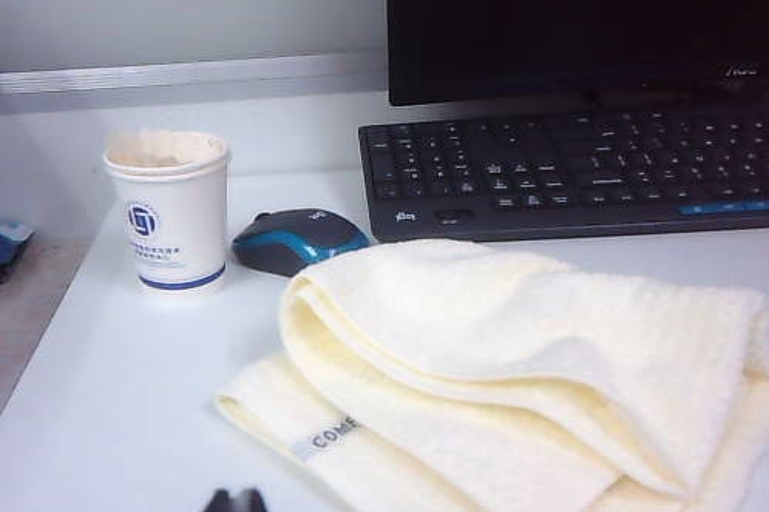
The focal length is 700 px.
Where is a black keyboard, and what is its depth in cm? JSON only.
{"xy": [584, 167], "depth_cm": 53.2}
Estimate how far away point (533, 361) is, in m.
0.30
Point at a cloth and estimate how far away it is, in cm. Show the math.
Position in the image: (527, 409)
Endpoints: (237, 379), (755, 466)
Size in pixels = √((755 − 237)² + (466 − 379)²) = 525 px
Physical size ≈ 21.6 cm
Distance from the camera = focal length × physical size ÷ size in pixels = 700 × 21.6 ÷ 525 = 28.8 cm
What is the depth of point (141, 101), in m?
0.62
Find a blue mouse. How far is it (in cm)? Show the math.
Position in the image: (297, 239)
Endpoints: (237, 260), (345, 217)
Size in pixels = √((345 − 237)² + (260 − 217)²) = 116 px
Physical size ≈ 7.8 cm
Distance from the camera = focal length × physical size ÷ size in pixels = 700 × 7.8 ÷ 116 = 47.1 cm
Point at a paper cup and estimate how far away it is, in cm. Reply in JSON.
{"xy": [170, 210], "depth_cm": 39.7}
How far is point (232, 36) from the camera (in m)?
0.62
